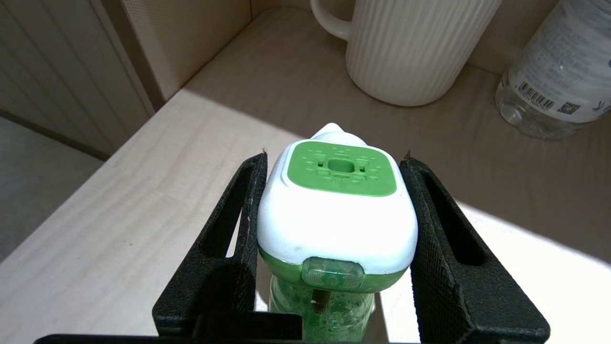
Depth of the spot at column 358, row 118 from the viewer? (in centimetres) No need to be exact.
approx. 23 cm

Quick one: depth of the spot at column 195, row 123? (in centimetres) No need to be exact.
approx. 22 cm

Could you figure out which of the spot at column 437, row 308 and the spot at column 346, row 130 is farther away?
the spot at column 346, row 130

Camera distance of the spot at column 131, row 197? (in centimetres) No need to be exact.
approx. 19 cm

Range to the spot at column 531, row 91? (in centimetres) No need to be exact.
approx. 21 cm

